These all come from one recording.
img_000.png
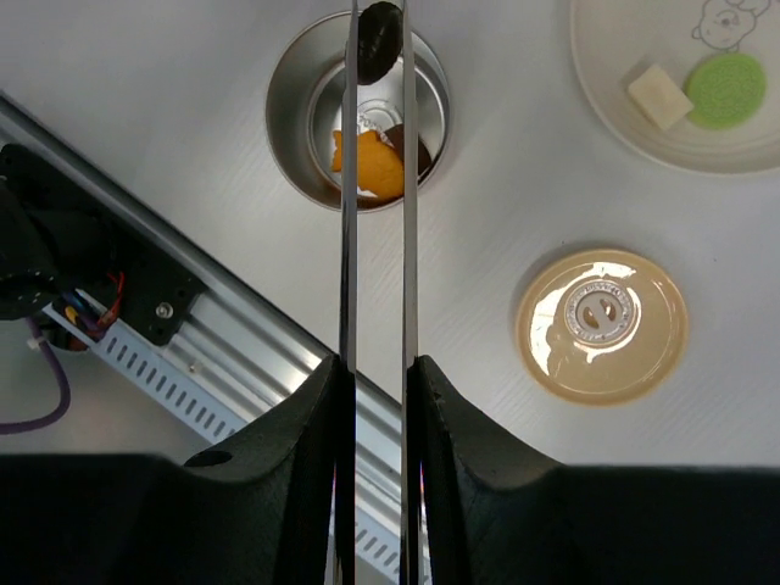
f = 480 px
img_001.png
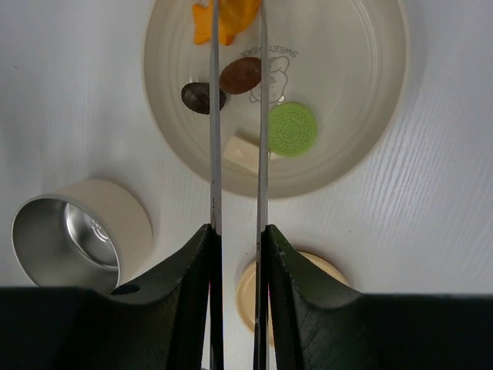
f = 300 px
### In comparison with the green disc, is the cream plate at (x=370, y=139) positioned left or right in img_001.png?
right

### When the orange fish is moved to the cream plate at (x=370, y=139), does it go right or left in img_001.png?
right

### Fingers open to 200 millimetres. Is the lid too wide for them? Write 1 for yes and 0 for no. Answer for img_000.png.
0

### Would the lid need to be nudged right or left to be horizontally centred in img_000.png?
left

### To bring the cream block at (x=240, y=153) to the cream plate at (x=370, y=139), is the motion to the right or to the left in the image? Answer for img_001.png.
right

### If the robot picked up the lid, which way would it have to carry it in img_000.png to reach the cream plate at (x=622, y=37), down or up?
up

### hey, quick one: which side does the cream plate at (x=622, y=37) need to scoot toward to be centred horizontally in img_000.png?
left

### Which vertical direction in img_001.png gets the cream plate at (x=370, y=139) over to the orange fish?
up

